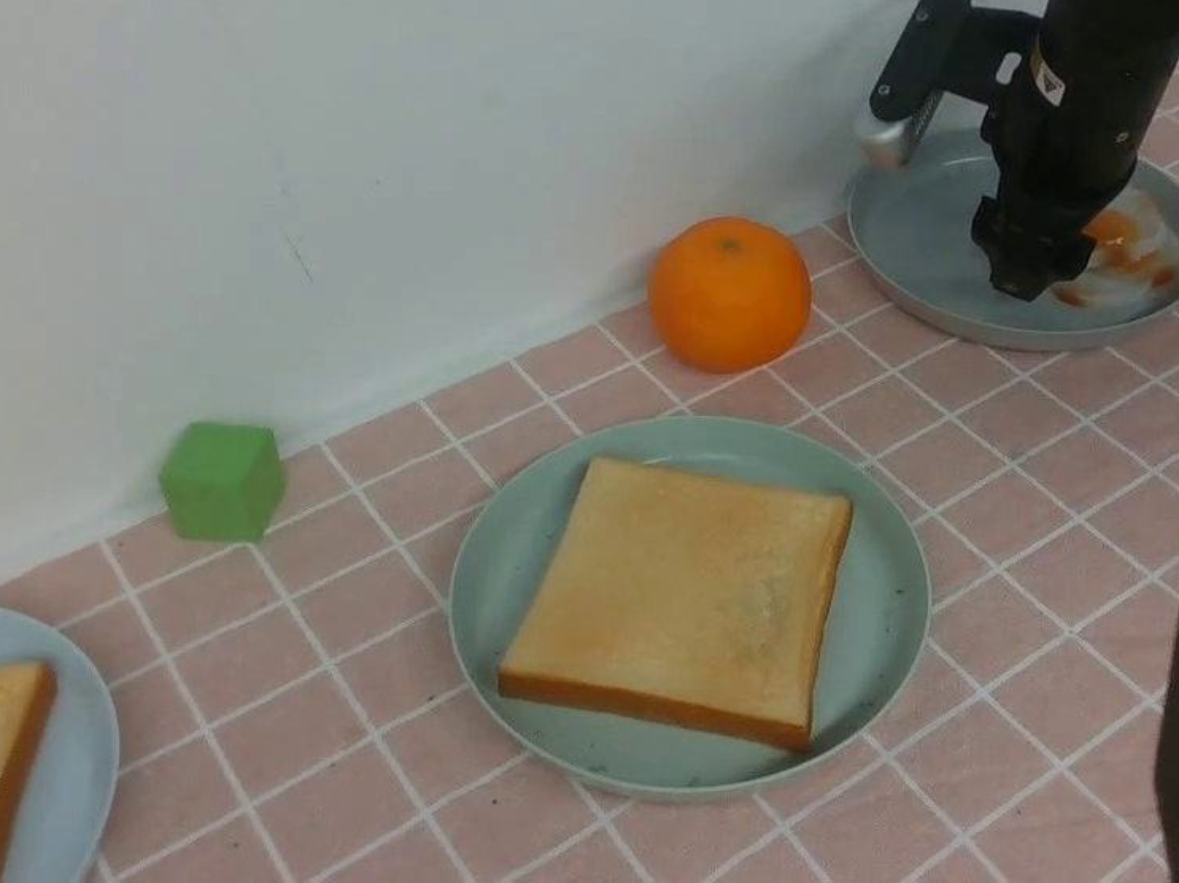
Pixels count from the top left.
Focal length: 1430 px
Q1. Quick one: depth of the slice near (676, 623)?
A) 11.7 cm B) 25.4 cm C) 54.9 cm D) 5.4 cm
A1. C) 54.9 cm

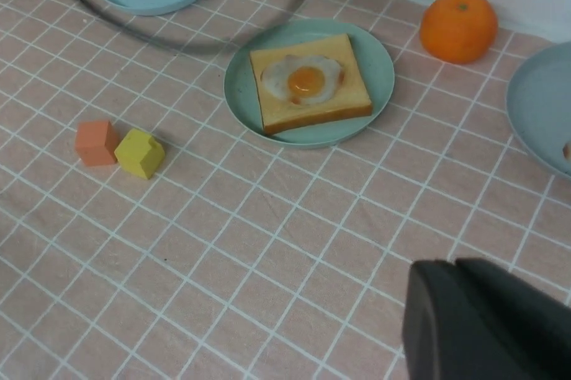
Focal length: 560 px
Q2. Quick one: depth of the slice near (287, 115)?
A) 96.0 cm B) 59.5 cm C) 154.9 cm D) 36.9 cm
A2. B) 59.5 cm

